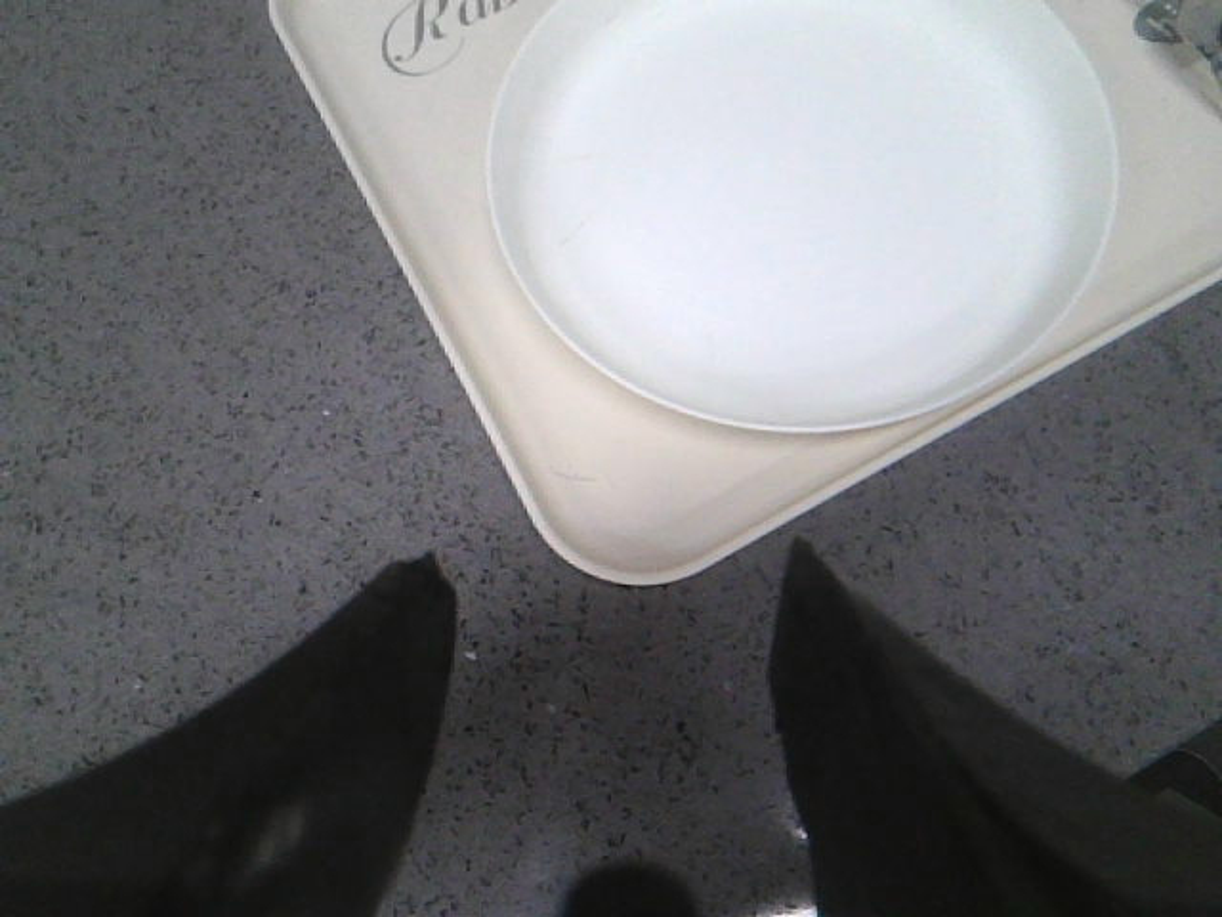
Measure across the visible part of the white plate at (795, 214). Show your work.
True size ≈ 18.1 cm
Opposite edges: (493, 215), (1112, 215)
Size in pixels = 1112 − 493 = 619 px
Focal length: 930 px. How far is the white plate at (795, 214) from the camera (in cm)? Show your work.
Depth = focal length × true size ÷ size in pixels = 930 × 18.1 ÷ 619 = 27.2 cm
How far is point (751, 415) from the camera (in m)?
0.266
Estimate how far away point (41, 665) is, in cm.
26.3
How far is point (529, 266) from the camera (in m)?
0.287
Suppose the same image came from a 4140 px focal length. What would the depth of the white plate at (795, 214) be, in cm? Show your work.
Depth = focal length × true size ÷ size in pixels = 4140 × 18.1 ÷ 619 = 121.1 cm
